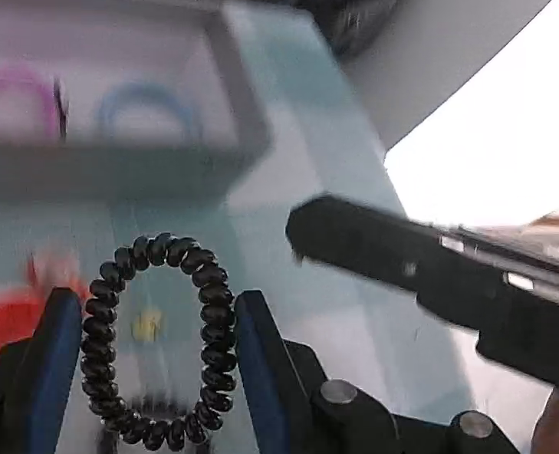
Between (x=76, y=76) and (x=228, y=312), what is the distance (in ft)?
0.636

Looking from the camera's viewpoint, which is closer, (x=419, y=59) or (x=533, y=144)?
(x=419, y=59)

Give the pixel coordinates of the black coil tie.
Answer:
(159, 350)

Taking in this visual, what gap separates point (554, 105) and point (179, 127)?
18.51 inches

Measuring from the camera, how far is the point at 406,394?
0.936 ft

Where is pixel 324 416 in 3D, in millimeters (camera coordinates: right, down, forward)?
(9, 33, 79)

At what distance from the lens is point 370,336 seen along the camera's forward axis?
289mm

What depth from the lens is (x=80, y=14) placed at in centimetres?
20.8

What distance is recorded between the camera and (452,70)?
0.481m

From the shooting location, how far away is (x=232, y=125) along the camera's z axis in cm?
23.0

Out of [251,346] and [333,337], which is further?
[333,337]

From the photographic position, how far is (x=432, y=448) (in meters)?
0.077

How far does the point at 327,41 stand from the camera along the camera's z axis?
504mm

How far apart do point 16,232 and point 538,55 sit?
50.5 cm

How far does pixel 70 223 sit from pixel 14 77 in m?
0.089

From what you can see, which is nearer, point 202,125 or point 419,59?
point 202,125

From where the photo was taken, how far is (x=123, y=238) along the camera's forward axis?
225mm

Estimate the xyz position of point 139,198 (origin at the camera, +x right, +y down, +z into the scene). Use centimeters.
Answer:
(-6.6, -1.3, 21.6)
